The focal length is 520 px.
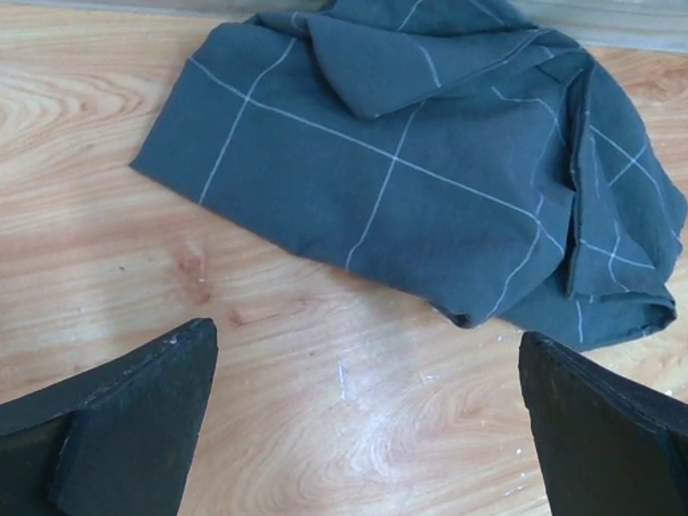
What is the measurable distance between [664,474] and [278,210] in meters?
0.228

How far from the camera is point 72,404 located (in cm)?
8.6

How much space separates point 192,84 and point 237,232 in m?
0.078

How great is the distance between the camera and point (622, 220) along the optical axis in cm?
35.4

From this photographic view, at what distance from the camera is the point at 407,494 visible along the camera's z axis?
0.286 meters

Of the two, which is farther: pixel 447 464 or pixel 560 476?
pixel 447 464

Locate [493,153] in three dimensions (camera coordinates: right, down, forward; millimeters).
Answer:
(83, -58, 286)

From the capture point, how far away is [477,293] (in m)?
0.261

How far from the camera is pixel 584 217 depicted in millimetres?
300

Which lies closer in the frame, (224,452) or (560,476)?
(560,476)

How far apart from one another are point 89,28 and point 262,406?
21.2 cm

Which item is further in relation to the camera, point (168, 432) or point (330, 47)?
point (330, 47)

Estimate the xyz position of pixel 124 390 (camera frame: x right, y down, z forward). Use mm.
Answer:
(-40, 24, 96)

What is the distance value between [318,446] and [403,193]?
0.468 ft

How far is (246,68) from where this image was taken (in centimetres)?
27.5

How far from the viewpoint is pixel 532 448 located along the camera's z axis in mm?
315

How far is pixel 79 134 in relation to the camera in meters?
0.261

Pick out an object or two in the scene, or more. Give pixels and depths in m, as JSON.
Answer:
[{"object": "grey checked cloth", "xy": [426, 160], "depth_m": 0.281}]
